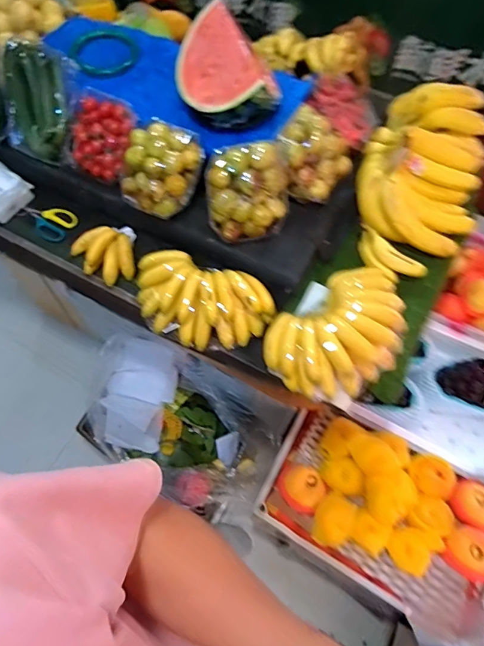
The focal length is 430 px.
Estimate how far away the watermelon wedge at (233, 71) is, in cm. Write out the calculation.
Edge pixels: (197, 13), (268, 116)
Physical size: about 22.5 cm
Apparent size = sqrt((268 - 197)^2 + (116 - 13)^2) = 125 px
Depth = focal length * physical size / apparent size = 430 * 22.5 / 125 = 77.4 cm
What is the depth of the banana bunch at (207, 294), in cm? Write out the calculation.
Edge pixels: (137, 267), (276, 313)
Physical size: about 26.3 cm
Apparent size = sqrt((276 - 137)^2 + (313 - 267)^2) = 146 px
Depth = focal length * physical size / apparent size = 430 * 26.3 / 146 = 77.5 cm
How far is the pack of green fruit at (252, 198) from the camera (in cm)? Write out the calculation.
Edge pixels: (247, 144), (246, 240)
Physical size: about 16.7 cm
Apparent size = sqrt((247 - 246)^2 + (240 - 144)^2) = 96 px
Depth = focal length * physical size / apparent size = 430 * 16.7 / 96 = 74.8 cm
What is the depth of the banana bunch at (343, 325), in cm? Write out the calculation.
Edge pixels: (273, 374), (394, 284)
Physical size: about 25.1 cm
Apparent size = sqrt((394 - 273)^2 + (374 - 284)^2) = 151 px
Depth = focal length * physical size / apparent size = 430 * 25.1 / 151 = 71.5 cm
